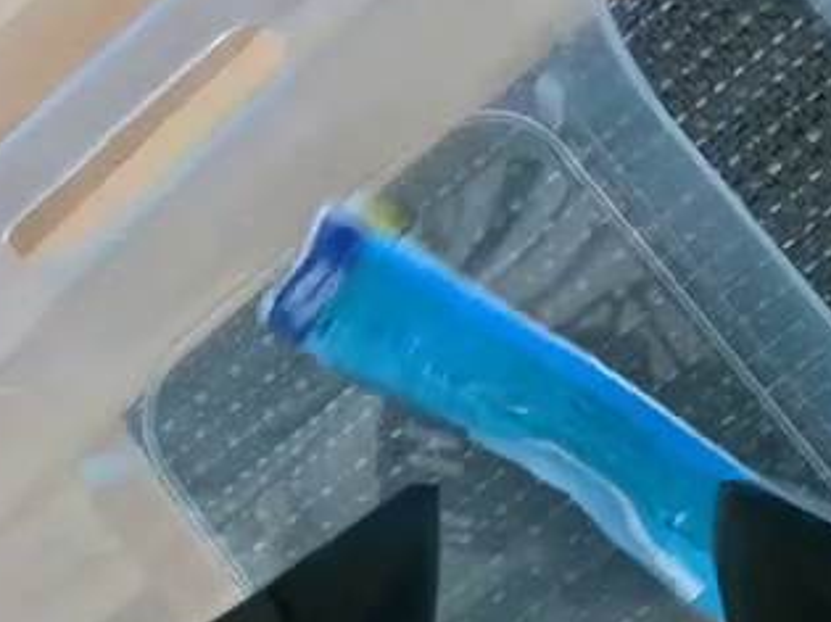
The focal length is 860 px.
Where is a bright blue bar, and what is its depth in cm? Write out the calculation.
Location: (492, 404)
Endpoints: (496, 453), (569, 343)
Apparent size = √((569 − 496)² + (453 − 343)²) = 132 px
True size ≈ 2.8 cm
Distance from the camera = focal length × true size ÷ apparent size = 860 × 2.8 ÷ 132 = 18.2 cm
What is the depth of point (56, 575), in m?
0.206
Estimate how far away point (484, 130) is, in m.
0.199
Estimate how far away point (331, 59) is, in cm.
20.4
